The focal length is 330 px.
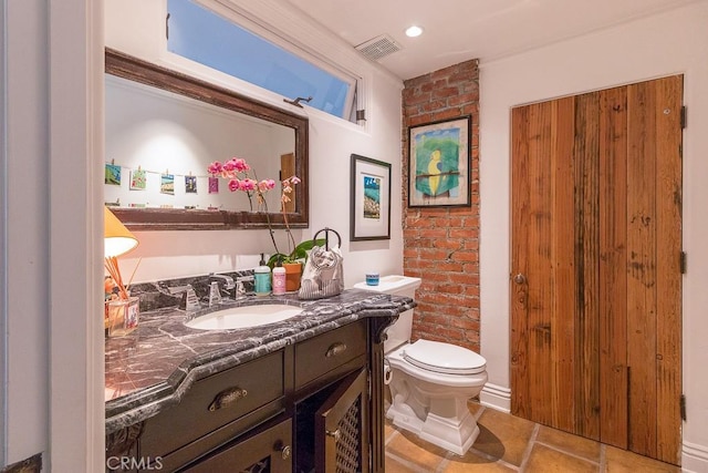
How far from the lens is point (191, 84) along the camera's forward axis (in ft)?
4.48

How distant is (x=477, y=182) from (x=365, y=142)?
0.82m

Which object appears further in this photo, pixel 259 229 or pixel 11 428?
pixel 259 229

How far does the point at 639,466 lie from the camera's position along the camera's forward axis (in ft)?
5.64

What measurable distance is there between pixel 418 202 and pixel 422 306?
799 millimetres

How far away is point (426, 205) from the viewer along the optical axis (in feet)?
8.34

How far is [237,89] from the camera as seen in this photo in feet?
5.05

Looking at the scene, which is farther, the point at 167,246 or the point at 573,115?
the point at 573,115

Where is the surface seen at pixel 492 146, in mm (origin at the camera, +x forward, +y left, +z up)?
(2262, -938, 605)

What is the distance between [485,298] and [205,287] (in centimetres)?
179

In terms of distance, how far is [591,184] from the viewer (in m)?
1.92

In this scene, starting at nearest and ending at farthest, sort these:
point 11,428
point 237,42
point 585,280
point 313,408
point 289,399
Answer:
point 11,428, point 289,399, point 313,408, point 237,42, point 585,280

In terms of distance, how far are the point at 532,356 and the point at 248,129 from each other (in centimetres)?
213

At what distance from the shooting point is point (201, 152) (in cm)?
143

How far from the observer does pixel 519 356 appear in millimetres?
2162

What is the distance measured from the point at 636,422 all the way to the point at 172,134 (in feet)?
8.86

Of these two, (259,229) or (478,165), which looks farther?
(478,165)

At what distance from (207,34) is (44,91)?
142 cm

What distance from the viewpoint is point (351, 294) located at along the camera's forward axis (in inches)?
60.2

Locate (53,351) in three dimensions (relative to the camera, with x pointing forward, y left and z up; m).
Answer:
(0.38, 0.34, -0.13)

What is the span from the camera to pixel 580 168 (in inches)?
76.8

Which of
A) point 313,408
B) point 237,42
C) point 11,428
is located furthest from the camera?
point 237,42

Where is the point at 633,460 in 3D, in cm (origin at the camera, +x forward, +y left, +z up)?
(176, -147, -118)
